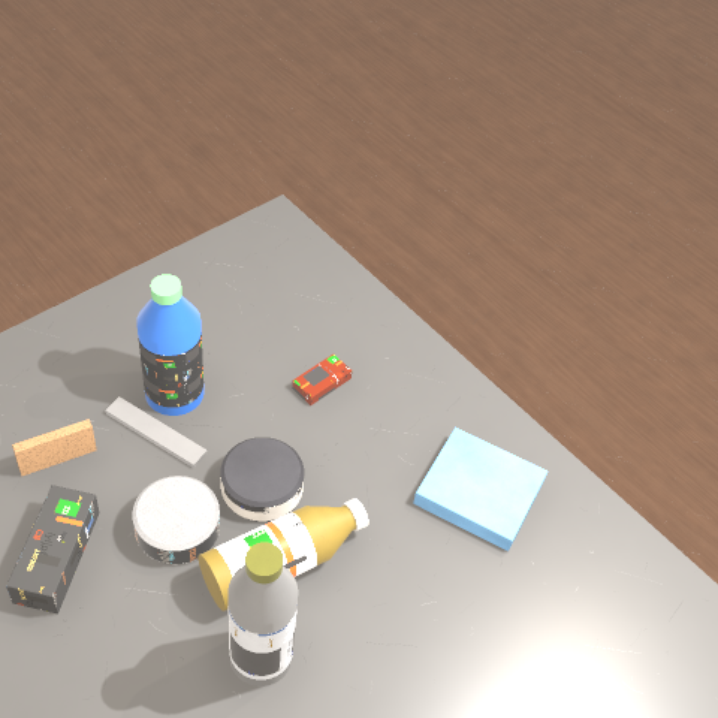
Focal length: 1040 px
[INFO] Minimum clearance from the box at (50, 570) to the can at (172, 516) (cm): 3.9 cm
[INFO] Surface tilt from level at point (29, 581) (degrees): 1 deg
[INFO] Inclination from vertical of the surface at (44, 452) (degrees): 0 deg
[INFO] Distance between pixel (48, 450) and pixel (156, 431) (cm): 11.5 cm
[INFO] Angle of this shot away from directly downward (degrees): 40 deg
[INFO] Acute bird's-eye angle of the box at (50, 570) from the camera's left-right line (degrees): 79 deg
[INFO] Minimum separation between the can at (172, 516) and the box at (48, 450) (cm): 8.7 cm
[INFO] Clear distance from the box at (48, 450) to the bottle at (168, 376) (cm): 7.4 cm
